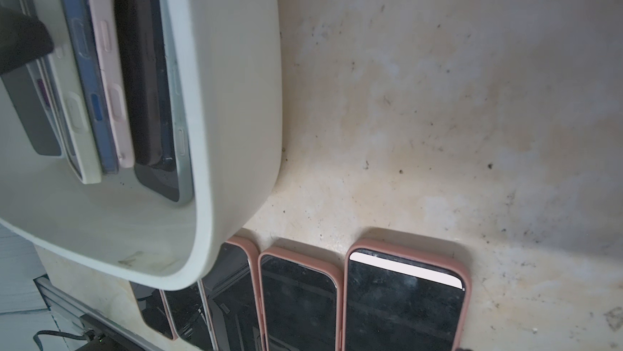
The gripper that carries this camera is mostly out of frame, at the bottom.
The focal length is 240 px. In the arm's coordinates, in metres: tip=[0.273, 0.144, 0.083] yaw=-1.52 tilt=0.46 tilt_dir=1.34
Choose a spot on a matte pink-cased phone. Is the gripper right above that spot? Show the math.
Matte pink-cased phone: at (243, 243)
Going straight down, the gripper lands at: (383, 271)
Gap right in the picture ≈ -0.116 m
Gap up in the picture ≈ -0.008 m (measured parallel to the ground, though from here the point appears above the landing spot)
Picture right, in the arm's axes = (cos(yaw), sin(yaw)) = (cos(-1.52), sin(-1.52)) = (0.051, -0.999)
Picture up, in the arm's axes = (-sin(yaw), cos(yaw)) = (0.999, 0.051)
Move = gap right * picture right + gap up * picture up = -0.116 * (0.051, -0.999) + (-0.008) * (0.999, 0.051) = (-0.014, 0.115) m
Goal = tip + move = (0.273, 0.144) + (-0.014, 0.115) = (0.259, 0.259) m
Distance to move = sqrt((-0.014)^2 + 0.115^2) = 0.116 m
Lined up (within 0.02 m)? 0.116 >= 0.02, so no
